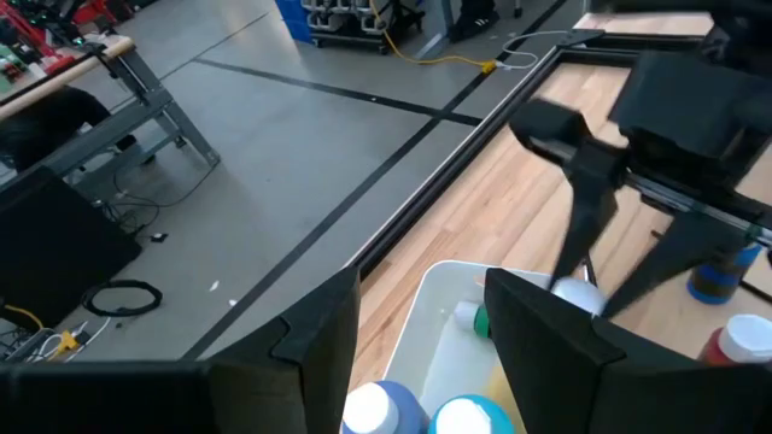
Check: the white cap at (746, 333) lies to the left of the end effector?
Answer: No.
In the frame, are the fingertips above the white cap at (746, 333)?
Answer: Yes.
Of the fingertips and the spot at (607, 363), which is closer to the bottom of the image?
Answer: The spot at (607, 363).
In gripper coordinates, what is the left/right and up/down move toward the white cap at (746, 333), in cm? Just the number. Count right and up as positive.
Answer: 21.4, -9.5
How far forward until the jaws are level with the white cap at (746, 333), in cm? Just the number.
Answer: 10.9
